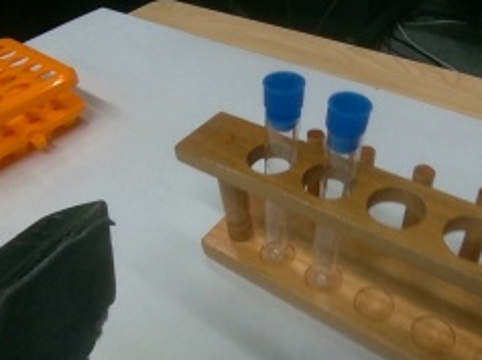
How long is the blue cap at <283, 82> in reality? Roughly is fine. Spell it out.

Two centimetres

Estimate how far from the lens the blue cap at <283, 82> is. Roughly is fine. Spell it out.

Seventeen centimetres

